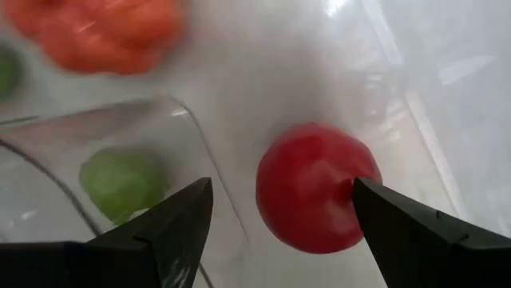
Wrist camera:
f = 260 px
Euclidean distance, fingertips → the tomato located at (x=313, y=163) (centimetres)? No need to be exact.
2 centimeters.
Euclidean distance, fingertips → the red pepper located at (x=98, y=35)?
A) 15 centimeters
B) 7 centimeters
C) 10 centimeters
D) 4 centimeters
C) 10 centimeters
Euclidean distance, fingertips → the green lime located at (x=9, y=58)?
A) 19 centimeters
B) 11 centimeters
C) 34 centimeters
D) 6 centimeters
A) 19 centimeters
